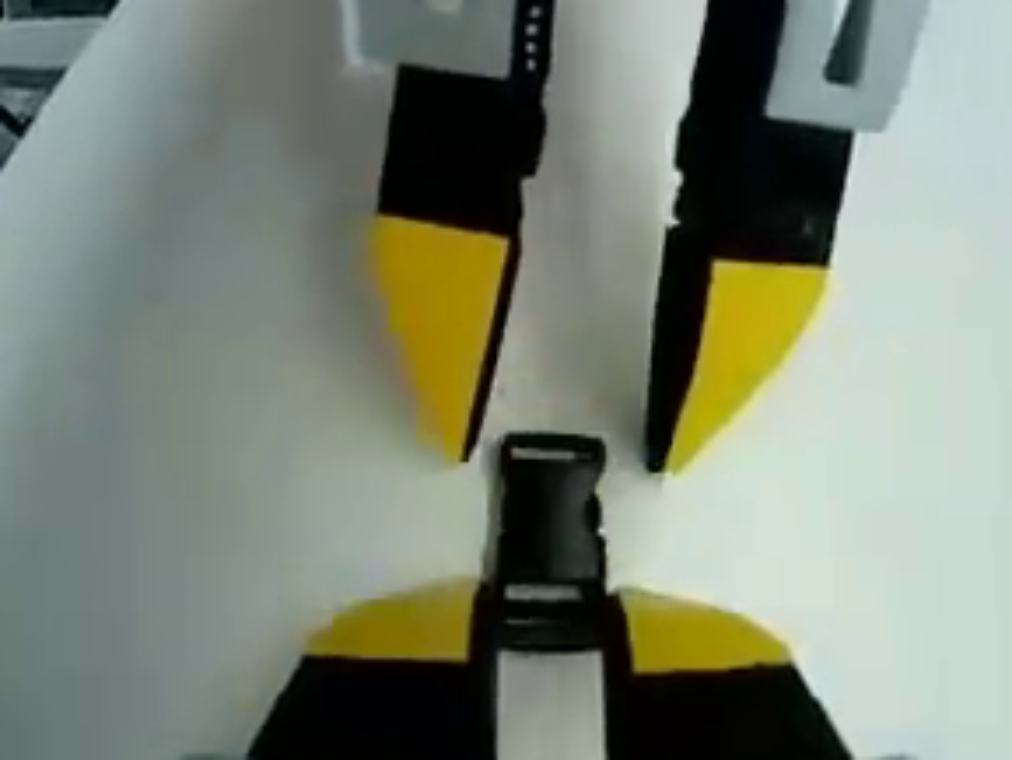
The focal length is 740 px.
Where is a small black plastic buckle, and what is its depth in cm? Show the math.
Location: (544, 576)
Edge pixels: (495, 542), (604, 542)
Apparent size = 604 - 495 = 109 px
Physical size: about 1.9 cm
Depth = focal length * physical size / apparent size = 740 * 1.9 / 109 = 12.9 cm
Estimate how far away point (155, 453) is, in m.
0.124
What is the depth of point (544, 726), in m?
0.109
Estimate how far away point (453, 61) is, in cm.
9.6
